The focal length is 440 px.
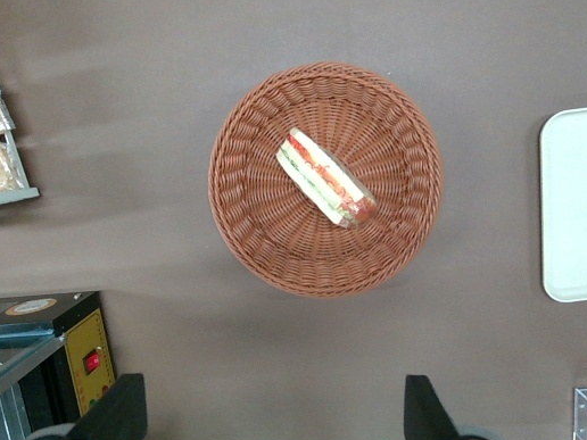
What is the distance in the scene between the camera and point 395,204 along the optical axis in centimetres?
59.6

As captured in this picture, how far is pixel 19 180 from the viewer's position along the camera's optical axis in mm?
622

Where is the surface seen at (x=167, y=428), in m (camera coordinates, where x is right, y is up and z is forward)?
(-0.200, -0.333, 0.695)

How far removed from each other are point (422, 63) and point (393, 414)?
0.51 meters

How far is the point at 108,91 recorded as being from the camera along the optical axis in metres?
0.61

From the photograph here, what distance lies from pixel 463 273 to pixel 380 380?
204mm

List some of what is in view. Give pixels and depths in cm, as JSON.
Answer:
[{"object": "sandwich", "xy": [325, 179], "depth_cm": 51.1}, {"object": "basket", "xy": [253, 229], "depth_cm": 60.9}]

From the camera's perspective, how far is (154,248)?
64.6 centimetres

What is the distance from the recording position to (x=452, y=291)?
0.62m

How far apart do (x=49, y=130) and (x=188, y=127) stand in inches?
7.68

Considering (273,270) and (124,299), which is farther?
(124,299)

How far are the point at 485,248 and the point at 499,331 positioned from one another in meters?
0.13

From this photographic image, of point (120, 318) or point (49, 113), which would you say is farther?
point (120, 318)

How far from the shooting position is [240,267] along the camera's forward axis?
0.64 metres

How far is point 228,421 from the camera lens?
686 millimetres

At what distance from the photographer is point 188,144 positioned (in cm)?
61.7

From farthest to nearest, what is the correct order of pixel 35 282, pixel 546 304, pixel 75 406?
pixel 35 282
pixel 546 304
pixel 75 406

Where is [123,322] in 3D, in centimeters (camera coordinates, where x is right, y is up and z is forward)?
(-25.6, -15.5, 66.9)
